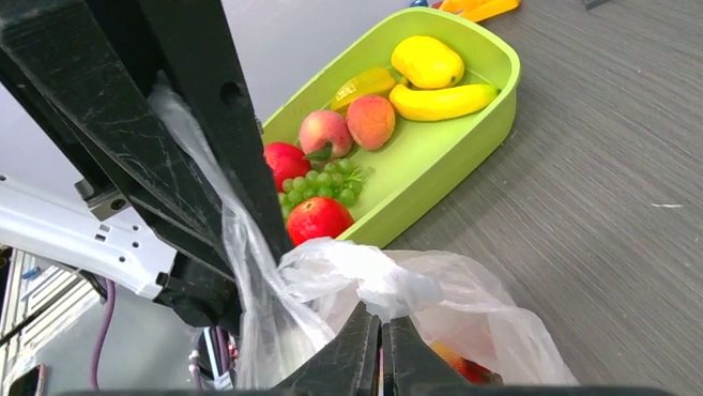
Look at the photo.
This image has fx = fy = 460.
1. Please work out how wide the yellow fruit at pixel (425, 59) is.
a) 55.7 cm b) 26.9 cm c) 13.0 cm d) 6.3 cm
d
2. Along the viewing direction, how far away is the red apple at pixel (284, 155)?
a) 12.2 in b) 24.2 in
b
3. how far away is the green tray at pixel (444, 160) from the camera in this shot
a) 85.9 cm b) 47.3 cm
b
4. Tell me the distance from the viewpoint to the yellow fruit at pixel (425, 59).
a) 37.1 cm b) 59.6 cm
b
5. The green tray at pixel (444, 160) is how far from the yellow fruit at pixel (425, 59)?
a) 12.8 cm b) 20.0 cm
b
